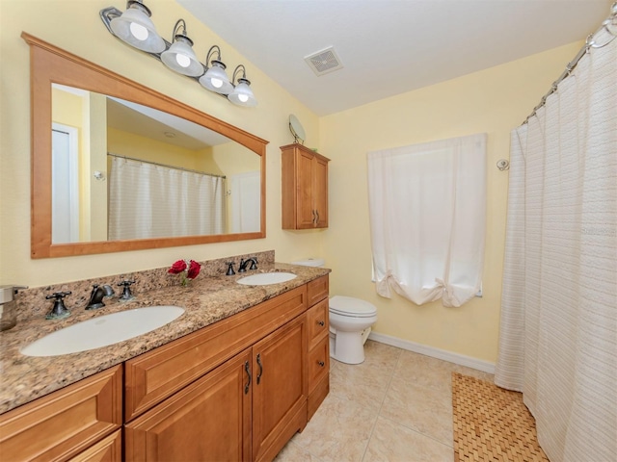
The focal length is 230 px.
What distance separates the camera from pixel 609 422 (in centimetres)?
83

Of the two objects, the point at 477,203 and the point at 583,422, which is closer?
the point at 583,422

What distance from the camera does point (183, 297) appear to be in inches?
41.3

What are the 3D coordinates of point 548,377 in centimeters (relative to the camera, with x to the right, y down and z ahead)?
(129, 79, 125)

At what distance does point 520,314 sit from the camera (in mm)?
1686

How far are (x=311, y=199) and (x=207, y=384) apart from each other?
169 centimetres

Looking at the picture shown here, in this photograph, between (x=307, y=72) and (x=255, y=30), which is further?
(x=307, y=72)

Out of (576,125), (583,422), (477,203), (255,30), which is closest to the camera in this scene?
(583,422)

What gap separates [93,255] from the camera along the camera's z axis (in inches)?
40.1

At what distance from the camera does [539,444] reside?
1.27 meters

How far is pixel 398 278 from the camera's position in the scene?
7.32 feet

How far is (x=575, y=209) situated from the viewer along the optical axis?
3.64 feet

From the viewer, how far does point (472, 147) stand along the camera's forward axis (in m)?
1.90

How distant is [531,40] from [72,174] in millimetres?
2816

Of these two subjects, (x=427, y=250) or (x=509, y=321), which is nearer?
(x=509, y=321)

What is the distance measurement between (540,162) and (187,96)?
222cm

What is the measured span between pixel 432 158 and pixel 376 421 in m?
2.05

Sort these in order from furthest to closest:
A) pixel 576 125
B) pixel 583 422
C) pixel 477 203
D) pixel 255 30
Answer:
pixel 477 203 → pixel 255 30 → pixel 576 125 → pixel 583 422

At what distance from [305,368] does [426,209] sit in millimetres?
1647

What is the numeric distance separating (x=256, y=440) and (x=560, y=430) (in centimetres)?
146

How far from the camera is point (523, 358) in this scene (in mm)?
1682

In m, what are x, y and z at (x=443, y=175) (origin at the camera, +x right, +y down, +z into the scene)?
(1.18, -0.48, 2.02)

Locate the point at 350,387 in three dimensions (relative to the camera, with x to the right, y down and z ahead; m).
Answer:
(0.32, 1.19, 1.76)
